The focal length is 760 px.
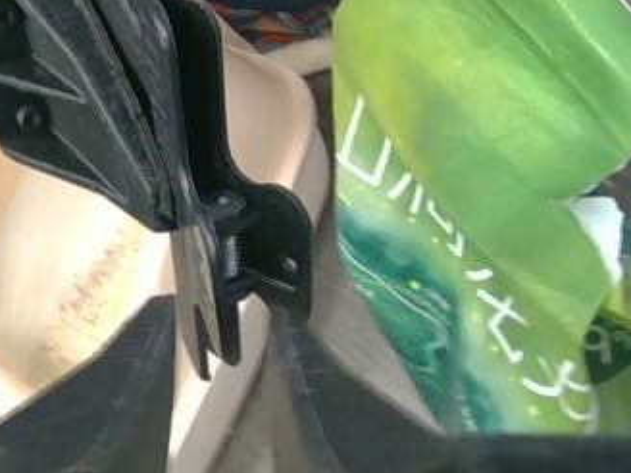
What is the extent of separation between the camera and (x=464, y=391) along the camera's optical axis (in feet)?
1.07

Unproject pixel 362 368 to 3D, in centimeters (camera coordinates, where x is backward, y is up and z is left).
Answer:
(-49.9, -8.6, -3.0)

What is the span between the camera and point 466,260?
0.31 m

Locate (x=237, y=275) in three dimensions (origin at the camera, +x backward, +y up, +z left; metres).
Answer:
(-0.204, -0.011, 0.021)

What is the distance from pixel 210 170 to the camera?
0.19 metres

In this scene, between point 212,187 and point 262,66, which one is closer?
point 212,187

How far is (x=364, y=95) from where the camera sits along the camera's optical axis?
0.31m

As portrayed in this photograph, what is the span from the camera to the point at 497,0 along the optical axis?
0.827 ft

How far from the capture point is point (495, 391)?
0.994 ft

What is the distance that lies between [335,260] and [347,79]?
227mm

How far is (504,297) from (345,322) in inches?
9.31

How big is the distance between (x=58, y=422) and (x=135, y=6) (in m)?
0.12

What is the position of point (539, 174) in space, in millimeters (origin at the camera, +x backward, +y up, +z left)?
(-263, 21, -75)

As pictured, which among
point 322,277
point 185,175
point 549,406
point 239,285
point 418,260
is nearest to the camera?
point 185,175

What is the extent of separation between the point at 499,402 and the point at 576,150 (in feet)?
0.34

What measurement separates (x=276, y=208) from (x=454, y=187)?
9.9 centimetres

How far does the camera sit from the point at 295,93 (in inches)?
19.48

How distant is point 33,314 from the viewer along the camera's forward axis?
64.5 centimetres

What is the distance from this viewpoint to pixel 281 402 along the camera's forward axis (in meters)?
0.11

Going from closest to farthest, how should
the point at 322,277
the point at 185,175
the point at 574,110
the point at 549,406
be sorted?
the point at 185,175 < the point at 574,110 < the point at 549,406 < the point at 322,277

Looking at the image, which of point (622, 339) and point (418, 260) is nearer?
point (622, 339)

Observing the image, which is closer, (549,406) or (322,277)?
(549,406)

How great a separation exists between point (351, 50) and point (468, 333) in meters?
0.12
